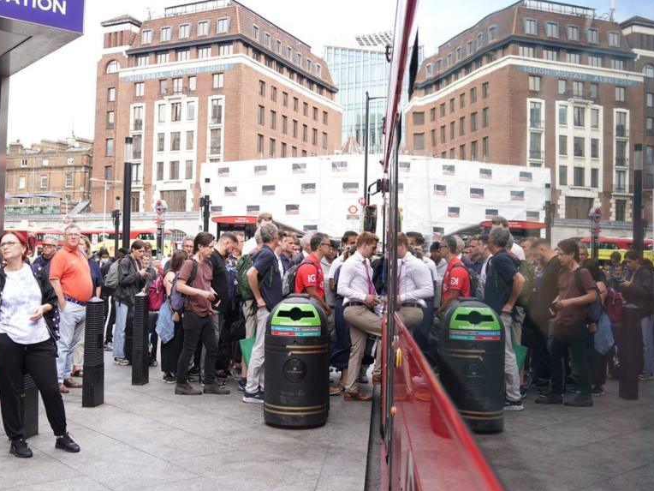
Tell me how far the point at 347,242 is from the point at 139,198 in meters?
55.5

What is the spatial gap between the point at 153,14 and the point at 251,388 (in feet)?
219

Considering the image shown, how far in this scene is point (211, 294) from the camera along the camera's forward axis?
832cm

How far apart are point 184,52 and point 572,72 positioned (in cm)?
6771

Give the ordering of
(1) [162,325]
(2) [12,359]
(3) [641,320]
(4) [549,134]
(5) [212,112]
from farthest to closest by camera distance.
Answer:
(5) [212,112] > (1) [162,325] > (2) [12,359] > (4) [549,134] > (3) [641,320]

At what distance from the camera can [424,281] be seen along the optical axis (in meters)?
2.17

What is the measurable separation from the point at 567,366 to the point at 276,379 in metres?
6.09

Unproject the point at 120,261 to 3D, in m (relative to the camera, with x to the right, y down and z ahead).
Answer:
(-3.31, 0.26, 10.85)

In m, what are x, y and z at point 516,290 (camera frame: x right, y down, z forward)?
(0.30, 0.07, 1.07)

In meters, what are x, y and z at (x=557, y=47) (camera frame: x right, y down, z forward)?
(0.32, -0.27, 0.94)

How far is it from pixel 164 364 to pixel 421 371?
830 cm

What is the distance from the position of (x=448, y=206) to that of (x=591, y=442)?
3.25ft

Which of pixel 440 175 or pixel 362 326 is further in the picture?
pixel 362 326

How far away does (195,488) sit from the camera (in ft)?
16.2

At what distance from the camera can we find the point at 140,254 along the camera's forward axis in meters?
12.3

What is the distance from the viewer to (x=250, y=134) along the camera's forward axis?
6229 centimetres

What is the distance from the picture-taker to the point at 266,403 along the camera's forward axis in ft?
22.7

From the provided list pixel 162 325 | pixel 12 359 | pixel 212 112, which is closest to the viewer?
pixel 12 359

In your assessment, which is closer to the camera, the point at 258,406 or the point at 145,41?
the point at 258,406

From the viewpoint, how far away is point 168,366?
964cm

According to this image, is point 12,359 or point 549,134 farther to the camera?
point 12,359

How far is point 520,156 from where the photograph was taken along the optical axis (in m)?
1.06

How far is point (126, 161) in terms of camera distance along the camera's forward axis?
1505 centimetres
